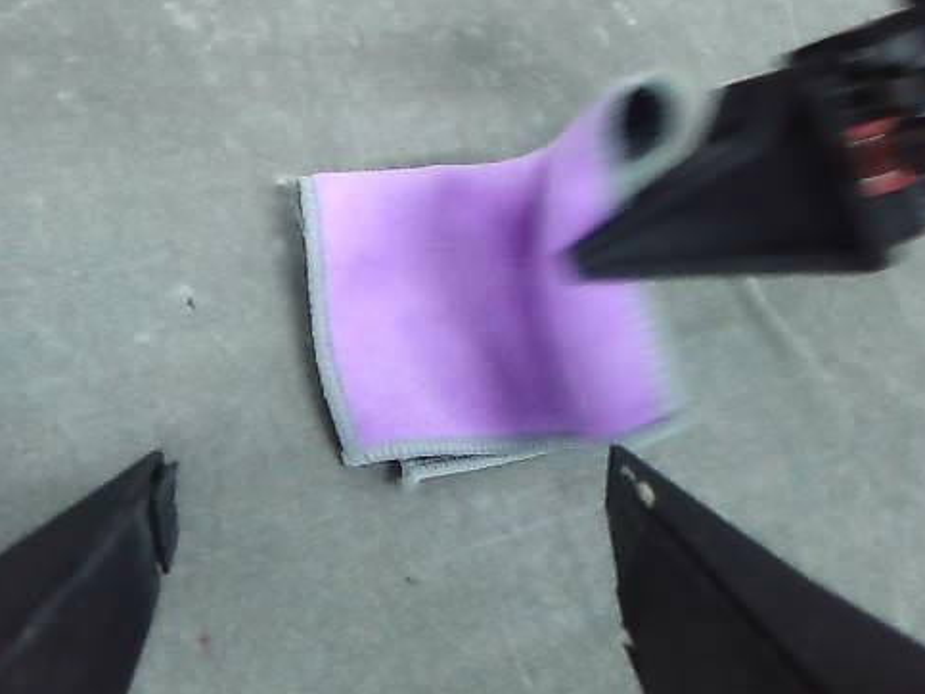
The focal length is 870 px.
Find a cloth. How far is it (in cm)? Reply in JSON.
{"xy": [468, 351], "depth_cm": 32.7}
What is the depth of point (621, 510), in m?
0.12
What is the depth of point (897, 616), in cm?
34.6
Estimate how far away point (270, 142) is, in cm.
36.3
